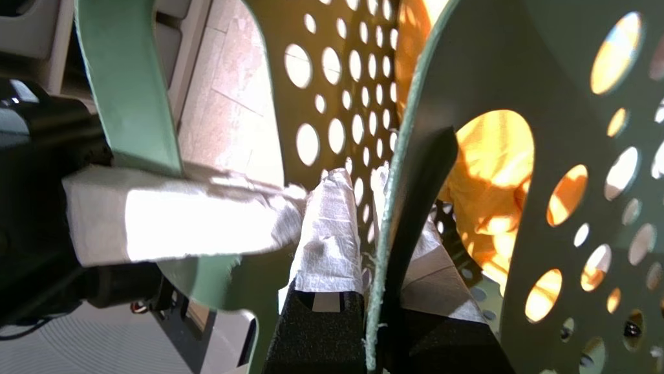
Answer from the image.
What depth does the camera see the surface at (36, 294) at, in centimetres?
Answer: Approx. 12.4 centimetres
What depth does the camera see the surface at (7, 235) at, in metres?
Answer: Approx. 0.114 metres
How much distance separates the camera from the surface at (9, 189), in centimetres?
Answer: Approx. 11.2 centimetres
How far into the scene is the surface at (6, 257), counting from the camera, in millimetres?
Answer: Approx. 115 millimetres
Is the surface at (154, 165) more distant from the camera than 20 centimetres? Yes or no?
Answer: No
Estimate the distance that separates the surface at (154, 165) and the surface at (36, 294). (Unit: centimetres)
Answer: Approx. 5.2 centimetres
